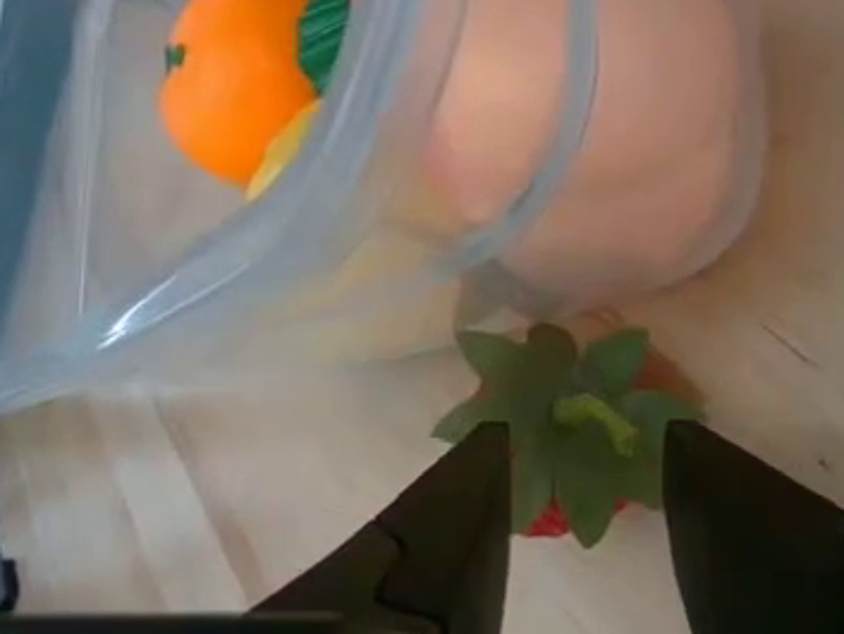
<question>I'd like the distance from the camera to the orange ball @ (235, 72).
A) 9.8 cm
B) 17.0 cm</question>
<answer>B)</answer>
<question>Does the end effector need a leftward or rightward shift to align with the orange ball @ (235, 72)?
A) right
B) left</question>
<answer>B)</answer>
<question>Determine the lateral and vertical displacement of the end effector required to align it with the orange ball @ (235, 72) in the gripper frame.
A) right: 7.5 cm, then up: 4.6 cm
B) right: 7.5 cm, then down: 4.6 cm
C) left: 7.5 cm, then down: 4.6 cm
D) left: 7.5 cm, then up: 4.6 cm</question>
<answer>D)</answer>
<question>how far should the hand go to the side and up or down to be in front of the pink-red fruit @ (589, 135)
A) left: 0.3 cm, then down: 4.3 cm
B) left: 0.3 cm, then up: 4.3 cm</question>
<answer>B)</answer>
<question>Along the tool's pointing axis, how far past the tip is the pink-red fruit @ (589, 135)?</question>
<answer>0.5 cm.</answer>
